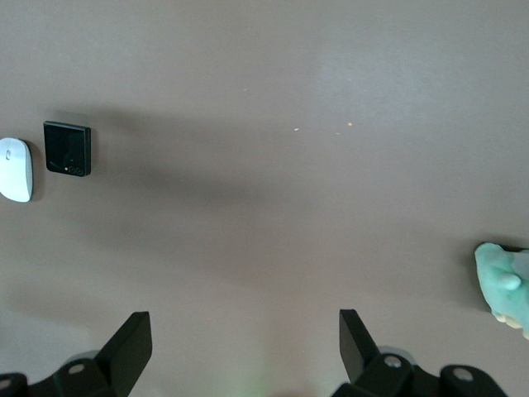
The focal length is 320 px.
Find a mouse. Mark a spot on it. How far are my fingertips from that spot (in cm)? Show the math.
Where the fingertips would meet: pixel (245, 316), depth ≈ 16.4 cm
Mouse: pixel (16, 169), depth ≈ 53.9 cm
Ahead = object depth − fingertip depth = 53.9 − 16.4 = 37.5 cm
Right of the fingertips ≈ -41.6 cm
Down from the fingertips ≈ -11.2 cm
Distance = √(ahead² + right² + down²) = √(37.5² + (-41.6)² + (-11.2)²) = 57.1 cm
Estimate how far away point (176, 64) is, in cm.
48.5
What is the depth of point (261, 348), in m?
0.62
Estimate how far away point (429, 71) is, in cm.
45.4
